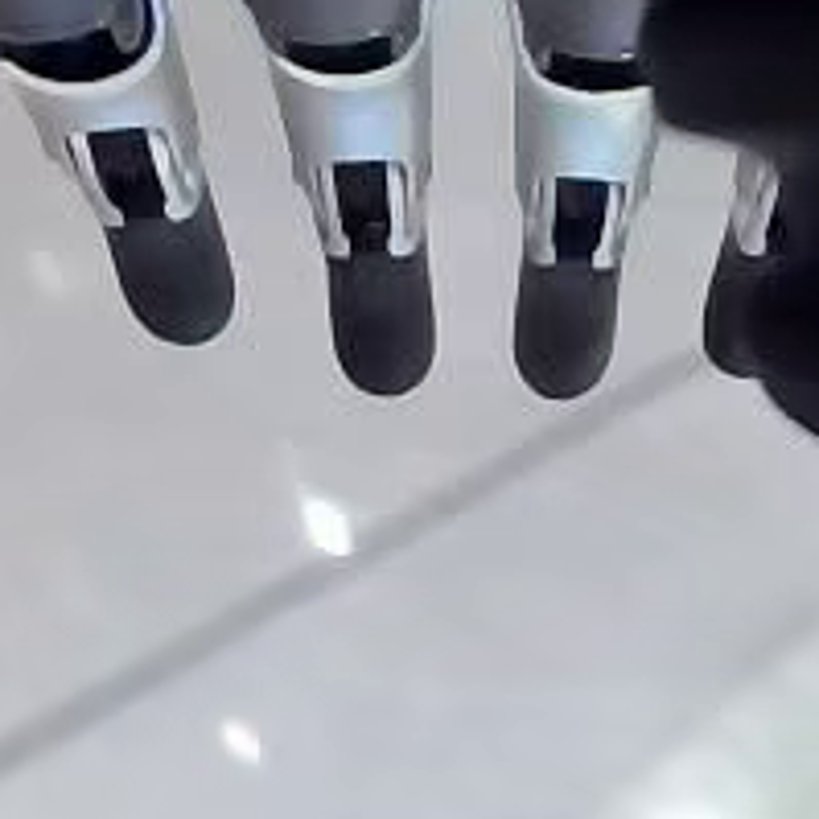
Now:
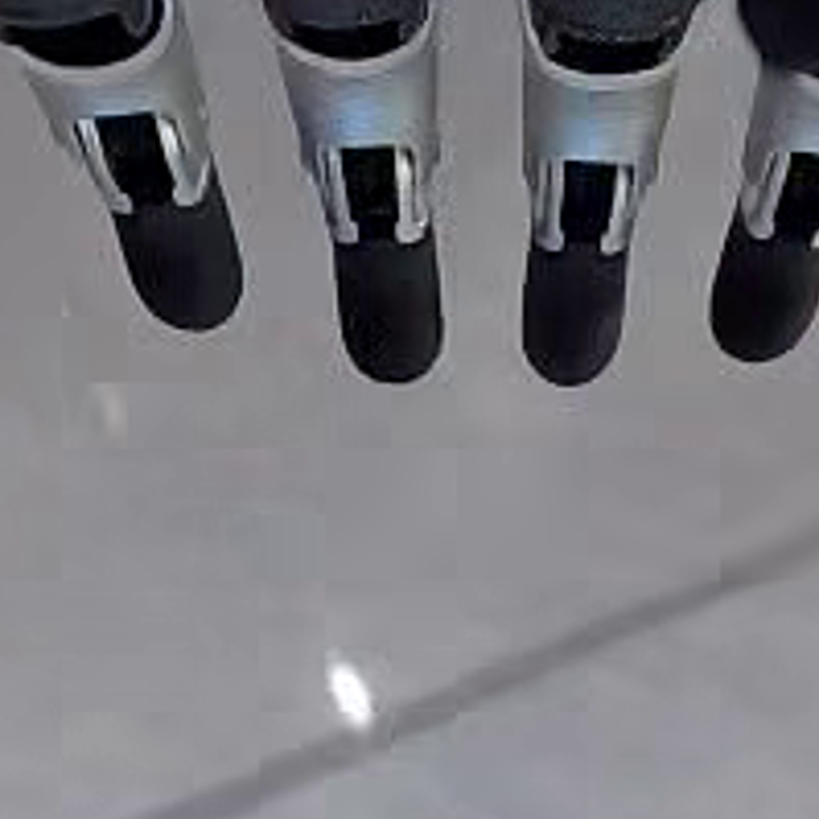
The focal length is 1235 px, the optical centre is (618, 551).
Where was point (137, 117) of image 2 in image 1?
on the gripper
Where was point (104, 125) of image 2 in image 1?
on the gripper
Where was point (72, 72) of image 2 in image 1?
on the gripper
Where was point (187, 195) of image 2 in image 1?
on the gripper
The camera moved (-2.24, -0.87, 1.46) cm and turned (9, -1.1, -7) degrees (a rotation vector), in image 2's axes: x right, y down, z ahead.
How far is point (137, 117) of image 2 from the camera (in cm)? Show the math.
Match in image 1: it moves with the camera, so can't triangulate
Depth by eye: about 14.8 cm
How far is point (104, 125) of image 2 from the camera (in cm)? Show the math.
Match in image 1: it moves with the camera, so can't triangulate
Depth by eye: about 14.8 cm
